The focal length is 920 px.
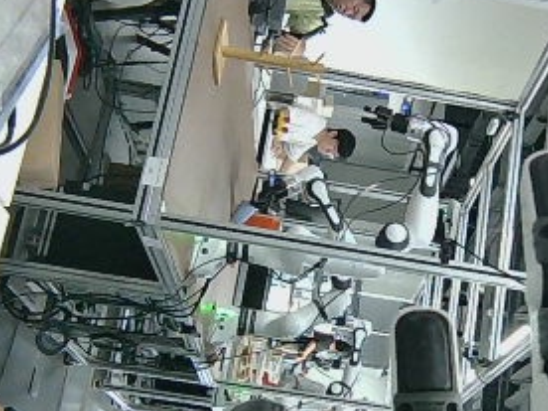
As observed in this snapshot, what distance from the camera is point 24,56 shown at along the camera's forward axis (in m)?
1.234

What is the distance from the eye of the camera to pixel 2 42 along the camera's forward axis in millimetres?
1159

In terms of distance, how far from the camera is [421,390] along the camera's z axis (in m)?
0.216

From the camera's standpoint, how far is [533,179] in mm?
200

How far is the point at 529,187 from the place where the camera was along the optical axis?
0.199 m

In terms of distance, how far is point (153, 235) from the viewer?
96.83 inches

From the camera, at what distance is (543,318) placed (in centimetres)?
18.0
